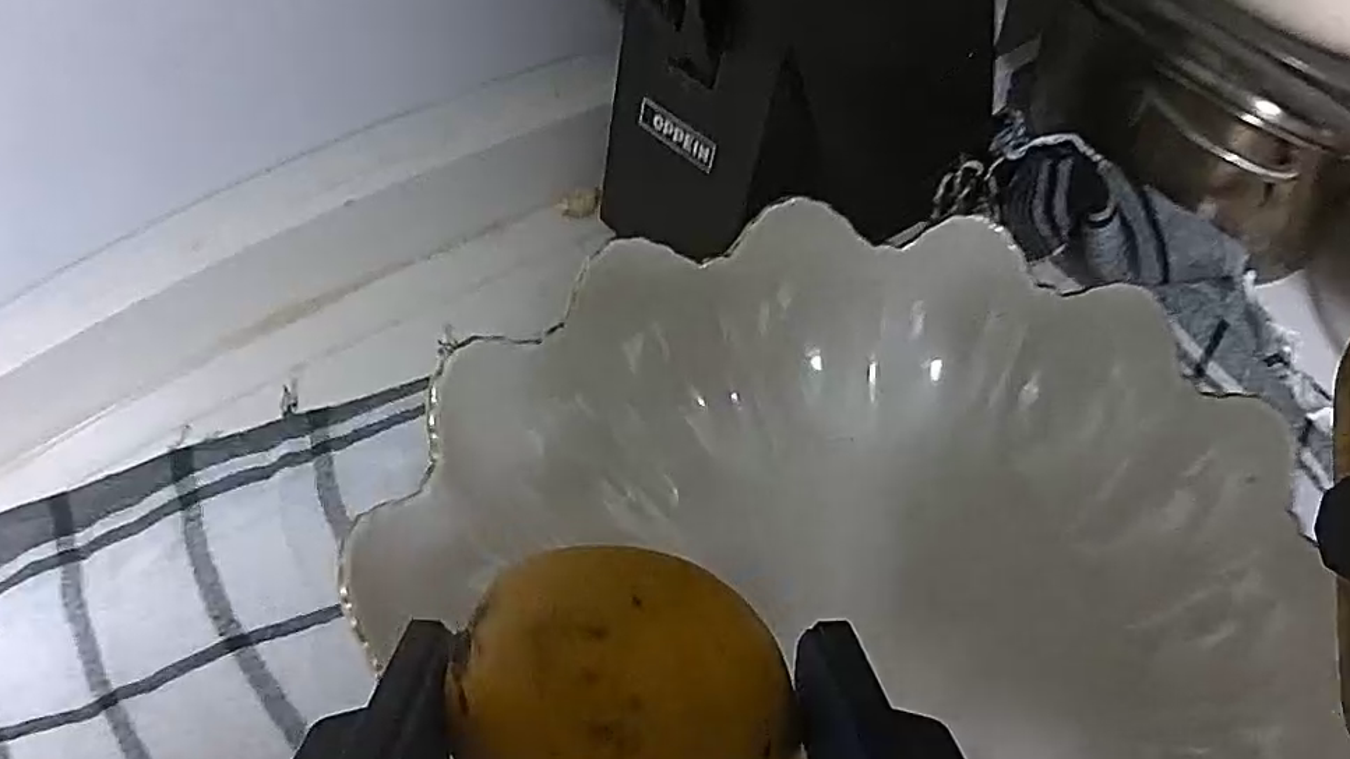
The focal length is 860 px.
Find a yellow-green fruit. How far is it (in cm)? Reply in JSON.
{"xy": [624, 737], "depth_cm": 9.1}
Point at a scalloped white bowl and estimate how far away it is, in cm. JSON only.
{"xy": [1067, 560], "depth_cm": 25.9}
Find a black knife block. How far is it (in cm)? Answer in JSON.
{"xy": [849, 81], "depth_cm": 26.6}
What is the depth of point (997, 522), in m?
0.269
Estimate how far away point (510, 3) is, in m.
0.317
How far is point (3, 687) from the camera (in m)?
0.241
